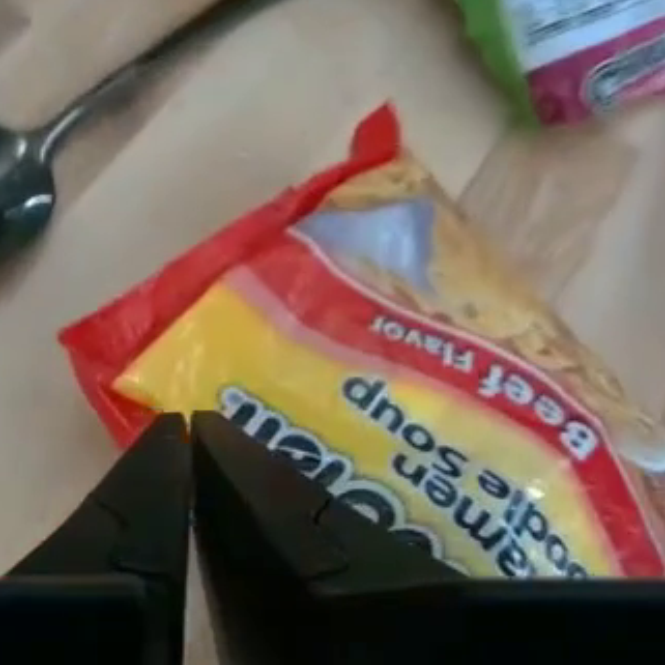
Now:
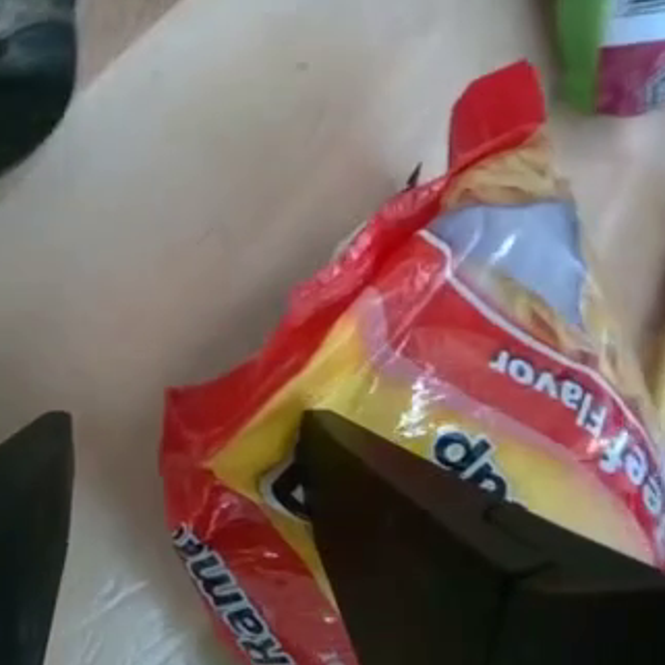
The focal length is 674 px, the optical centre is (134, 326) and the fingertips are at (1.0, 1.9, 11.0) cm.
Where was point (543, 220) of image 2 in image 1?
[394, 216]
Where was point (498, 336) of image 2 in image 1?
[370, 305]
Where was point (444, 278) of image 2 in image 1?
[320, 269]
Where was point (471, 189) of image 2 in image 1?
[333, 199]
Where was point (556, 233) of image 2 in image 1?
[404, 224]
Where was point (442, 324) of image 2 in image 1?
[322, 298]
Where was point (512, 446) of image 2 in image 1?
[405, 380]
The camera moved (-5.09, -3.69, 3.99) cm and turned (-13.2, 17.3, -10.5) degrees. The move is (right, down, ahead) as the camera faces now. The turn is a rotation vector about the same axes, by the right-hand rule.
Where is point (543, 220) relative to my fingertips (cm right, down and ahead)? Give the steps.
In image 1: (394, 216)
Lens distortion: small
With the camera's turn undone = (394, 216) rotated by (13.2, -17.3, 10.5) degrees = (216, 93)
Disparity in x = 216 - 543 = -327 px
Pixels from centre = 216 - 134 = 82 px
Depth = (focal length * move right - pixels from centre * move ahead) / disparity = (674 * (-5.09) - 82 * 3.99) / (-327) = (-3430.66 - 327.18) / (-327) = -3757.84 / (-327) = 11.5 cm
Right of the camera = (x - centre x) * depth / focal length = (543 - 134) * 11.5 / 674 = 7.0 cm
Down from the camera = (y - centre y) * depth / focal length = (220 - 326) * 11.5 / 674 = -1.8 cm
Offset = (right, down, depth) - fingertips = (7.0, -1.8, 11.5) - (1.0, 1.9, 11.0) = (6.0, -3.7, 0.5) cm
Between the fingers? no
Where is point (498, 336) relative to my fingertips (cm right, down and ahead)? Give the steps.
In image 1: (370, 305)
Lens distortion: small
With the camera's turn undone = (370, 305) rotated by (13.2, -17.3, 10.5) degrees = (175, 176)
Disparity in x = 175 - 498 = -323 px
Pixels from centre = 175 - 134 = 41 px
Depth = (focal length * move right - pixels from centre * move ahead) / disparity = (674 * (-5.09) - 41 * 3.99) / (-323) = (-3430.66 - 163.59) / (-323) = -3594.25 / (-323) = 11.1 cm
Right of the camera = (x - centre x) * depth / focal length = (498 - 134) * 11.1 / 674 = 6.0 cm
Down from the camera = (y - centre y) * depth / focal length = (336 - 326) * 11.1 / 674 = 0.2 cm
Offset = (right, down, depth) - fingertips = (6.0, 0.2, 11.1) - (1.0, 1.9, 11.0) = (5.0, -1.7, 0.1) cm
Between the fingers? no
